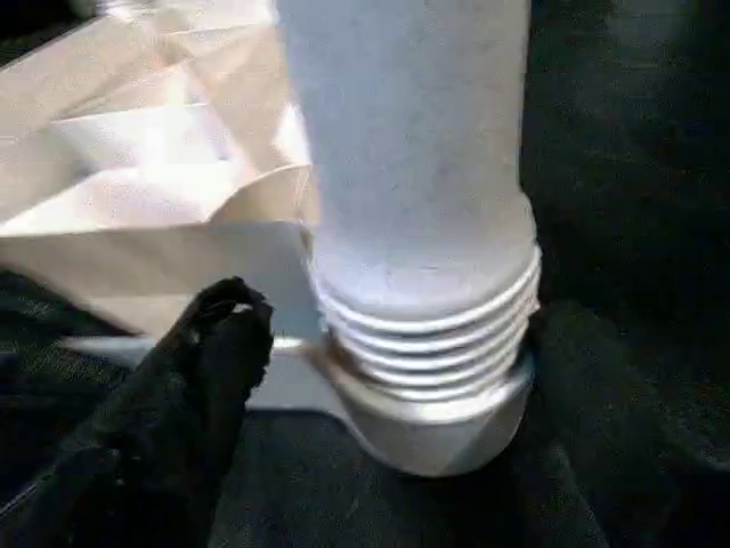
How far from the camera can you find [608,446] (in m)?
0.07

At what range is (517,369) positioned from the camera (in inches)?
3.71

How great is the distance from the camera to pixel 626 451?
0.212 feet

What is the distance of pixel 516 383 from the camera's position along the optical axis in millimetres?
94

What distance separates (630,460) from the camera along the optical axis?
2.51 inches

